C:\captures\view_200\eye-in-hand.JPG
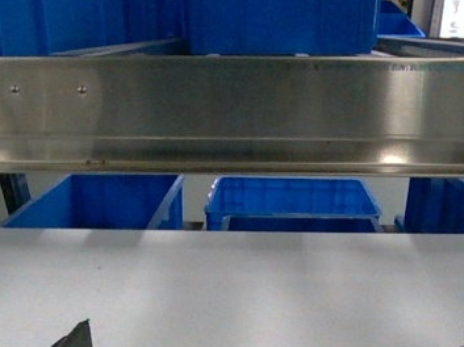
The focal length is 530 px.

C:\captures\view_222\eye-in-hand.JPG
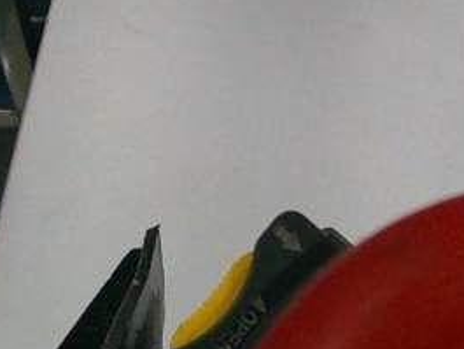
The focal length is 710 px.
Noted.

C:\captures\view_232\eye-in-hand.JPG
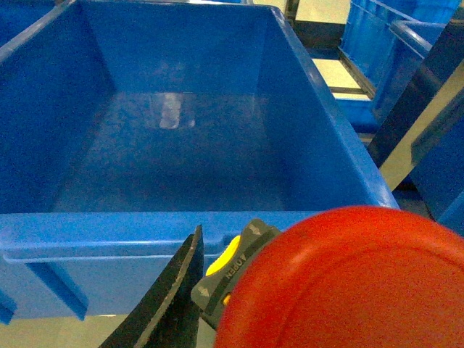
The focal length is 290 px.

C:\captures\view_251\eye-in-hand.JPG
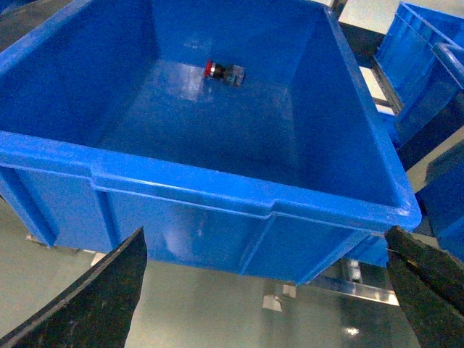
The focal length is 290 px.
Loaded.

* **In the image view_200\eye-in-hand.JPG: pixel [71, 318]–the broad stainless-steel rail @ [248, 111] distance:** 22 cm
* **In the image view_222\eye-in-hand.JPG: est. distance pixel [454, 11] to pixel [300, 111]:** 13 cm
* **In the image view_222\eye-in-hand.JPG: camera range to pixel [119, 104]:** 38 cm
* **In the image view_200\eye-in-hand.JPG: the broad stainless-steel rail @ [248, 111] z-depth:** 44 cm
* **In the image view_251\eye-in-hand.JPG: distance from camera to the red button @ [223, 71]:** 60 cm
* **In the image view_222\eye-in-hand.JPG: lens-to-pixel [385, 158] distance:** 37 cm
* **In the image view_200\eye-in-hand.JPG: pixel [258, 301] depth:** 43 cm
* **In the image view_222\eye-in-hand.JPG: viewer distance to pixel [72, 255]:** 33 cm
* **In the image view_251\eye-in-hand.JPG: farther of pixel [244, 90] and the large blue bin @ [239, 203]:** pixel [244, 90]
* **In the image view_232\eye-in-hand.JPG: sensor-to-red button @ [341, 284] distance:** 6 cm
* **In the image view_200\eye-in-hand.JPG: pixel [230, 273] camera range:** 47 cm
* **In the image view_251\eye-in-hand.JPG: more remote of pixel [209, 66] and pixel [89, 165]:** pixel [209, 66]
